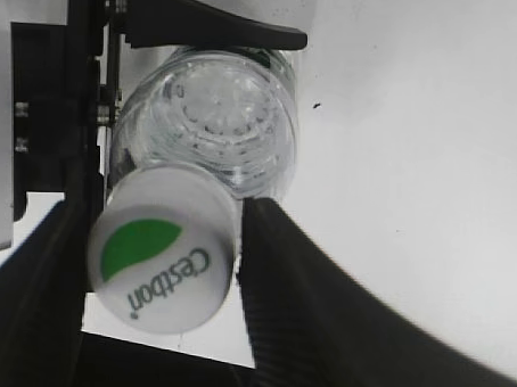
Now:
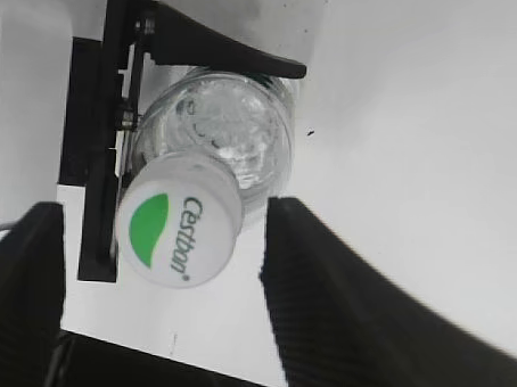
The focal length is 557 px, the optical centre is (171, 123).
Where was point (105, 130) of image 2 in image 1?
[78, 128]
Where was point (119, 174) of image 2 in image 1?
[104, 172]
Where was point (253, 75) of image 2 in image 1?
[247, 51]
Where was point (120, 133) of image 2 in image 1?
[101, 127]
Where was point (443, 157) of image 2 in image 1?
[469, 121]
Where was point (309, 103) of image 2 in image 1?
[314, 70]
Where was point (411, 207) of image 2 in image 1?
[435, 178]
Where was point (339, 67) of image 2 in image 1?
[346, 29]
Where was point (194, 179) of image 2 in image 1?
[169, 200]
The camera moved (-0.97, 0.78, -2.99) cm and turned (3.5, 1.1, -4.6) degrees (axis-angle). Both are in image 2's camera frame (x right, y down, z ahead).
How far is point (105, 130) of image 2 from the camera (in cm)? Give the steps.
Match in image 1: (78, 128)
Lens distortion: small
Without the rotation = (78, 128) rotated by (-3.5, -1.1, 4.6) degrees = (65, 154)
Parallax in x = 65 - 105 = -40 px
Pixels from centre = 65 - 171 = -106 px
Depth = (focal length × move right - pixels from centre × move ahead) / parallax = (557 × (-0.97) - (-106) × (-2.99)) / (-40) = (-540.29 - 316.94) / (-40) = -857.23 / (-40) = 21.4 cm
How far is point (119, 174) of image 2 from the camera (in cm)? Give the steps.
Match in image 1: (104, 172)
Lens distortion: small
Without the rotation = (104, 172) rotated by (-3.5, -1.1, 4.6) degrees = (87, 201)
Parallax in x = 87 - 119 = -32 px
Pixels from centre = 87 - 171 = -84 px
Depth = (focal length × move right - pixels from centre × move ahead) / parallax = (557 × (-0.97) - (-84) × (-2.99)) / (-32) = (-540.29 - 251.16) / (-32) = -791.45 / (-32) = 24.7 cm
